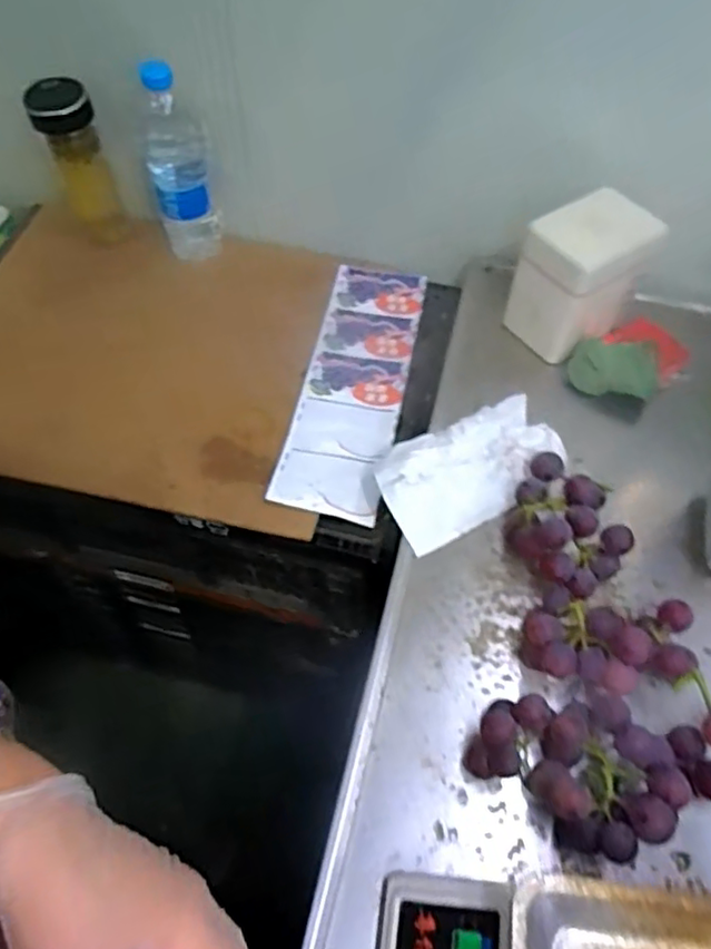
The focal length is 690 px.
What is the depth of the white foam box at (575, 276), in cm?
73.3
